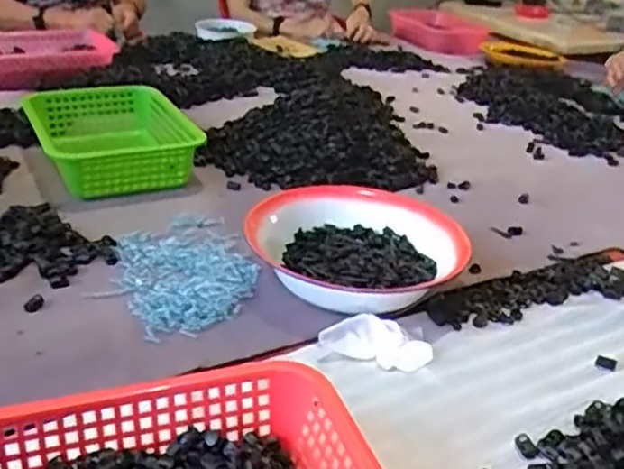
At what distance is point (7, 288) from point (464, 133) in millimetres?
899

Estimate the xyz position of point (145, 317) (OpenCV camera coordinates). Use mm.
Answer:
(-168, 84, 674)

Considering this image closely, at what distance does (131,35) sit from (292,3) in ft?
2.094

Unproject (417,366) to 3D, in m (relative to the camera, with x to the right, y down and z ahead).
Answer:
(0.104, 0.130, 0.656)

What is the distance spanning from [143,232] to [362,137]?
40.2 cm

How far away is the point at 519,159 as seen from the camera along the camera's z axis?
1188mm

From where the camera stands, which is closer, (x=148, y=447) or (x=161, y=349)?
(x=148, y=447)

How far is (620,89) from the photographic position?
1.505 metres

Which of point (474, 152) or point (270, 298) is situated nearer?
point (270, 298)

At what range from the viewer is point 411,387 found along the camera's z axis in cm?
63.6

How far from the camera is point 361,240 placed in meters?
0.831

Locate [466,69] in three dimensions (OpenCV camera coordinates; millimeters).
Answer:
(389, -414, 1676)

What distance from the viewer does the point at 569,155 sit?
123.5cm

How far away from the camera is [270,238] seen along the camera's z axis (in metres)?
0.799

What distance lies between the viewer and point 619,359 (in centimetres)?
68.7

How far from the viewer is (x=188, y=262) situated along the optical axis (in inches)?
30.26

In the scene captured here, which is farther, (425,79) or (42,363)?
(425,79)

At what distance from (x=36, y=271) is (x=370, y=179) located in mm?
498

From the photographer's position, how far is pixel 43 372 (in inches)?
23.64

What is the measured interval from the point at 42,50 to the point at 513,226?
0.907m

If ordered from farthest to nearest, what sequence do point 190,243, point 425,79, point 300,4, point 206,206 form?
1. point 300,4
2. point 425,79
3. point 206,206
4. point 190,243

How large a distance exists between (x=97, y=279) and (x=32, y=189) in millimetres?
261

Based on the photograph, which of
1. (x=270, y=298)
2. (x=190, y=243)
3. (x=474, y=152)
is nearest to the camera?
(x=270, y=298)
